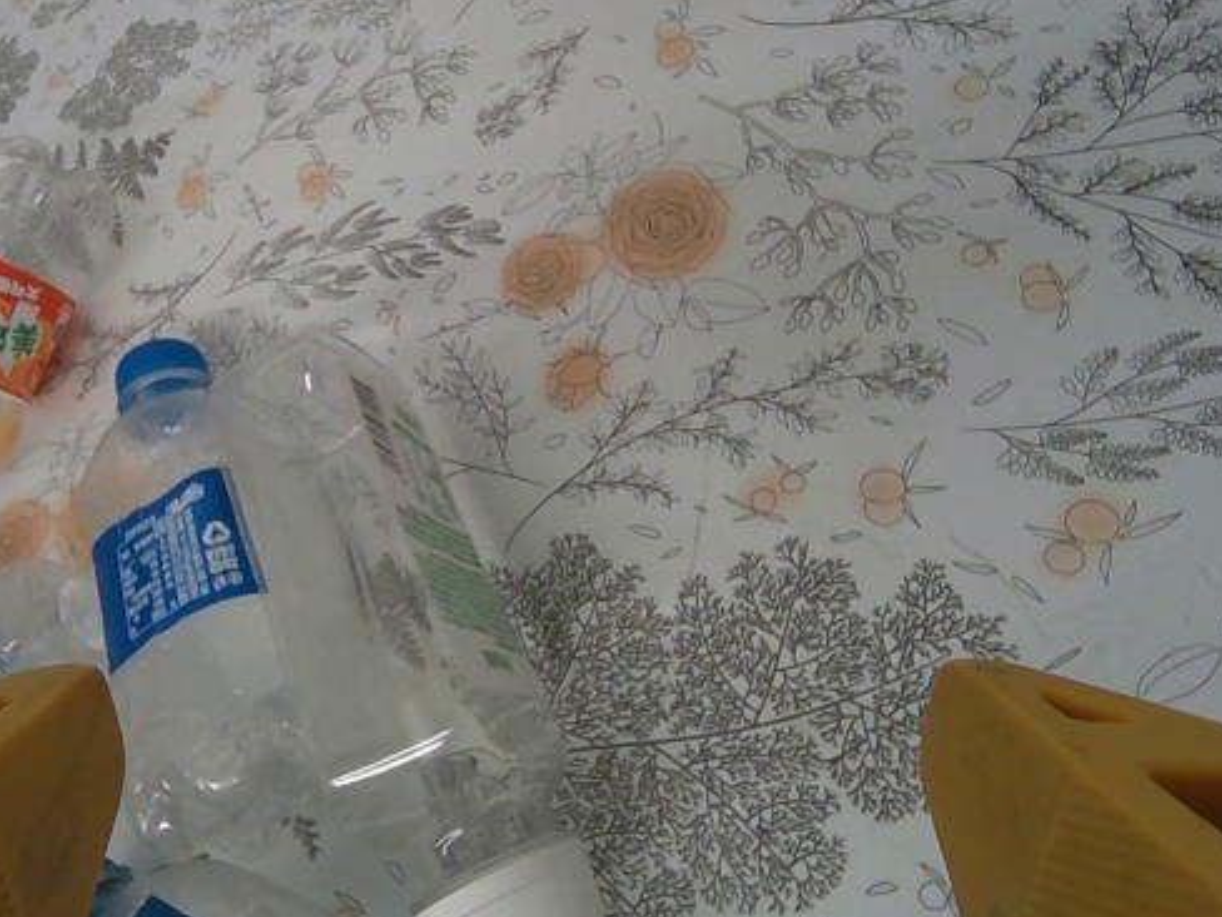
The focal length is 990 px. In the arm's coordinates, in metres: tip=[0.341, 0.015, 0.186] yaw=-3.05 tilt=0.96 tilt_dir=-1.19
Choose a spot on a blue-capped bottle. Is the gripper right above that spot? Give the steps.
Blue-capped bottle: at (194, 657)
Where the gripper would land: (784, 780)
Offset right in the image ~ -0.130 m
Offset up in the image ~ 0.028 m
Image right, in the arm's axes = (cos(yaw), sin(yaw)) = (cos(-3.05), sin(-3.05)) = (-0.996, -0.091)
Image up, in the arm's axes = (-sin(yaw), cos(yaw)) = (0.091, -0.996)
Move = offset right * image right + offset up * image up = -0.130 * (-0.996, -0.091) + 0.028 * (0.091, -0.996) = (0.132, -0.016) m
Goal = tip + move = (0.341, 0.015) + (0.132, -0.016) = (0.473, -0.001) m
Distance to move = sqrt(0.132**2 + (-0.016)**2) = 0.133 m
Lined up (within 0.02 m)? 0.133 >= 0.02, so no
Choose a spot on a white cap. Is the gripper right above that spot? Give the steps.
White cap: at (539, 900)
Where the gripper would land: (784, 780)
Offset right in the image ~ -0.046 m
Offset up in the image ~ -0.024 m
Image right, in the arm's axes = (cos(yaw), sin(yaw)) = (cos(-3.05), sin(-3.05)) = (-0.996, -0.091)
Image up, in the arm's axes = (-sin(yaw), cos(yaw)) = (0.091, -0.996)
Move = offset right * image right + offset up * image up = -0.046 * (-0.996, -0.091) + (-0.024) * (0.091, -0.996) = (0.044, 0.028) m
Goal = tip + move = (0.341, 0.015) + (0.044, 0.028) = (0.385, 0.043) m
Distance to move = sqrt(0.044**2 + 0.028**2) = 0.052 m
Lined up (within 0.02 m)? 0.052 >= 0.02, so no
